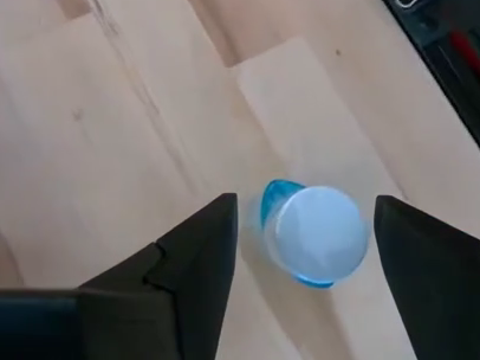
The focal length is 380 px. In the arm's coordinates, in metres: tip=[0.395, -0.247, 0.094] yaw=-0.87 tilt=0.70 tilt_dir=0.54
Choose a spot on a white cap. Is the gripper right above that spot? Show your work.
White cap: at (315, 233)
Where the gripper would land: (307, 218)
Gap right in the image ≈ -0.001 m
Gap up in the image ≈ -0.006 m
Image right, in the arm's axes = (cos(yaw), sin(yaw)) = (cos(-0.87), sin(-0.87)) = (0.645, -0.764)
Image up, in the arm's axes = (-sin(yaw), cos(yaw)) = (0.764, 0.645)
Move = gap right · image right + gap up · image up = -0.001 · (0.645, -0.764) + (-0.006) · (0.764, 0.645) = (-0.005, -0.003) m
New position = tip + move = (0.395, -0.247) + (-0.005, -0.003) = (0.390, -0.250) m
Length of the move = √((-0.005)² + (-0.003)²) = 0.006 m
Lined up (within 0.02 m)? 0.006 < 0.02, so yes
